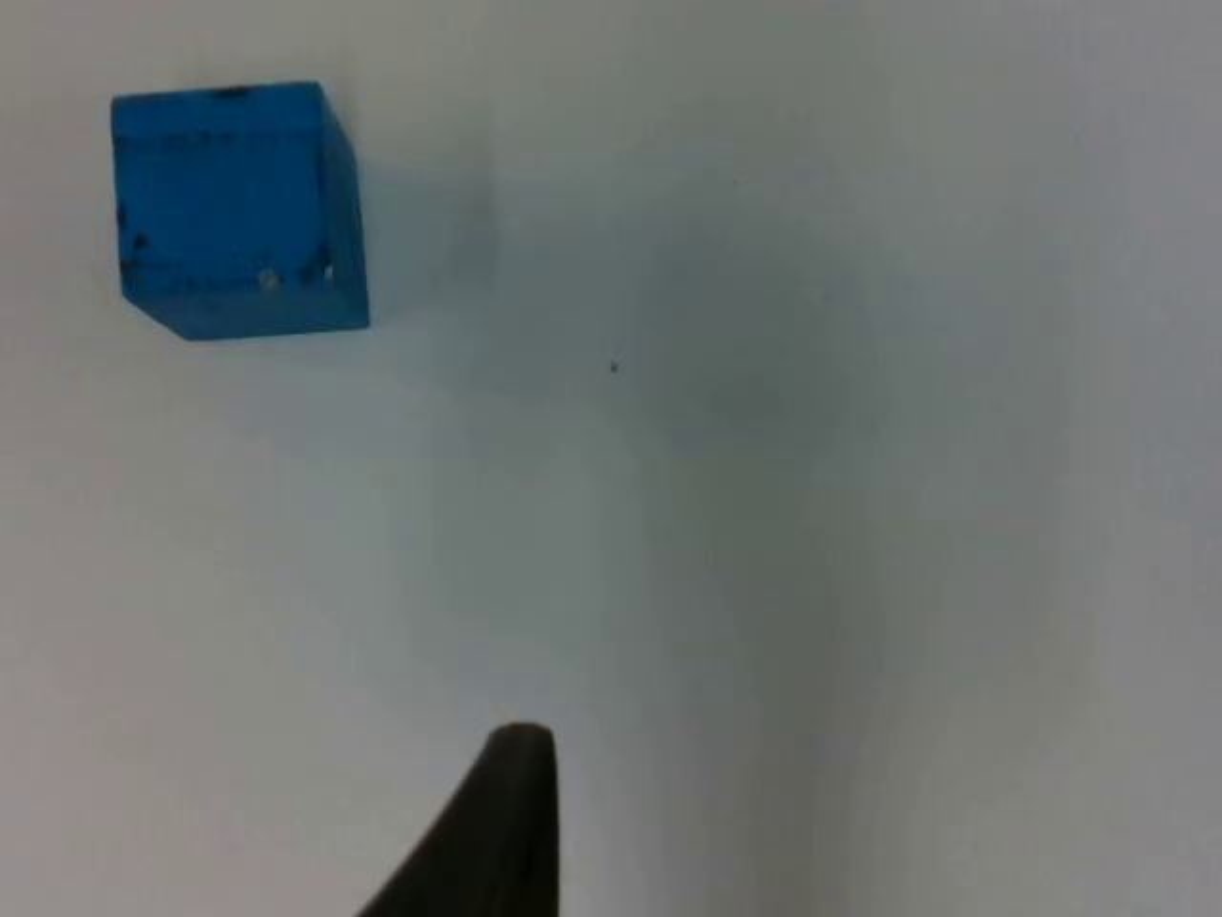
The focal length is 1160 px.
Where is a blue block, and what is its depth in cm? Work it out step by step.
Pixel: (231, 207)
Endpoints: (229, 89), (247, 336)
Size in the image = √((247 − 229)² + (336 − 89)²) = 248 px
Real size ≈ 6.5 cm
Distance from the camera = focal length × real size ÷ size in the image = 1160 × 6.5 ÷ 248 = 30.4 cm
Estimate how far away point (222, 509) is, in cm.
32.2
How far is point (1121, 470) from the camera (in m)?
0.330
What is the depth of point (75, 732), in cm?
31.5
